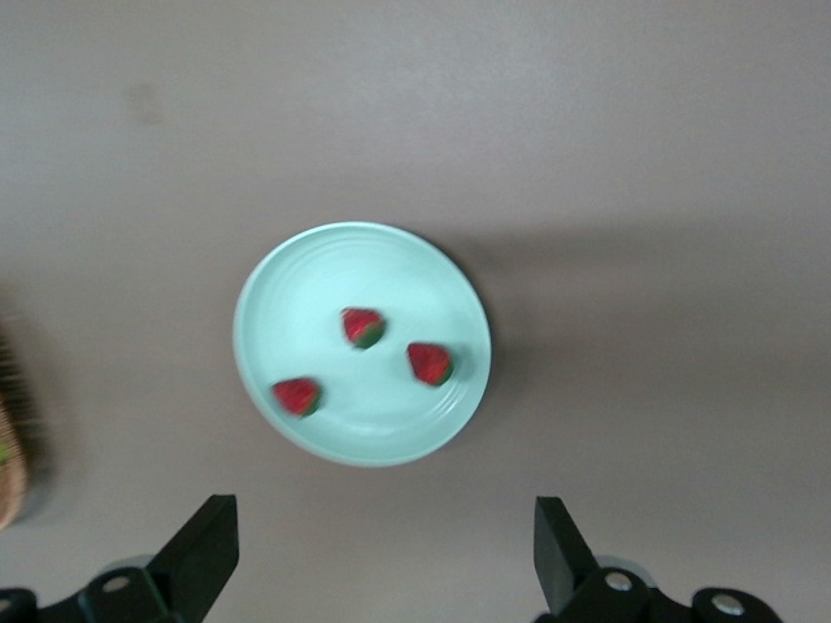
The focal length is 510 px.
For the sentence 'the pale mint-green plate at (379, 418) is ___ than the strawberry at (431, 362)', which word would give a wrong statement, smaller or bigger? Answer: smaller
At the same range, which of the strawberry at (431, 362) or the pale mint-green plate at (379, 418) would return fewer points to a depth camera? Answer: the strawberry
